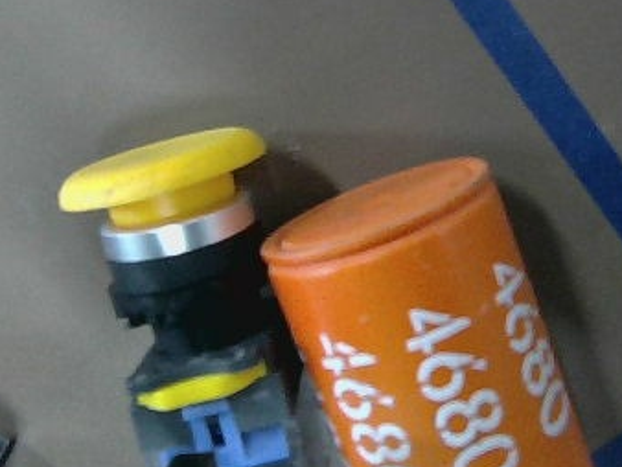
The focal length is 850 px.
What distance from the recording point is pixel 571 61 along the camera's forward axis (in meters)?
0.177

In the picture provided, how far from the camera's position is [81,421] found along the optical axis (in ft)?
0.684

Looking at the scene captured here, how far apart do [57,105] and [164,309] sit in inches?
2.11

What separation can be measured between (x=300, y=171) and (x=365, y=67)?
0.027m

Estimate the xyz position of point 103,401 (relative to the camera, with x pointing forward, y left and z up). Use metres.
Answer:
(0.207, 0.047, -0.038)

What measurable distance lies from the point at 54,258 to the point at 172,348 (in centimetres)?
4.1

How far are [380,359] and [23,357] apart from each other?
93 millimetres

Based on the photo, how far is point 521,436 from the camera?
0.516ft

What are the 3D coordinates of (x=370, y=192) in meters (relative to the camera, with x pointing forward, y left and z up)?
(0.177, -0.012, 0.009)

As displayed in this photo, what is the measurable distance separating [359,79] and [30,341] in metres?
0.095

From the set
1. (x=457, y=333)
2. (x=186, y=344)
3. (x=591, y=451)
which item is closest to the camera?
(x=457, y=333)

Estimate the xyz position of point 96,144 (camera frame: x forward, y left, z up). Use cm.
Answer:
(19.1, 4.6, 2.0)

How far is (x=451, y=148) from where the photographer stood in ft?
0.605

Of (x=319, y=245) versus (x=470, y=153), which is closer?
(x=319, y=245)

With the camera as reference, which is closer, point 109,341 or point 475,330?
point 475,330

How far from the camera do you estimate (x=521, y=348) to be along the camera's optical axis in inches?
6.20

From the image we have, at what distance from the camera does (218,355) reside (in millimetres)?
168

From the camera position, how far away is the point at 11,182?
0.195m

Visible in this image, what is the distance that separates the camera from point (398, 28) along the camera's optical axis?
0.586ft

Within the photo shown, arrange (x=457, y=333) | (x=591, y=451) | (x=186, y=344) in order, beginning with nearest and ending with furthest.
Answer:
1. (x=457, y=333)
2. (x=186, y=344)
3. (x=591, y=451)

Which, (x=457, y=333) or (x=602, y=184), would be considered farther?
(x=602, y=184)

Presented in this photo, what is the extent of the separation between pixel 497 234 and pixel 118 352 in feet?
0.311

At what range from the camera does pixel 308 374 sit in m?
0.186
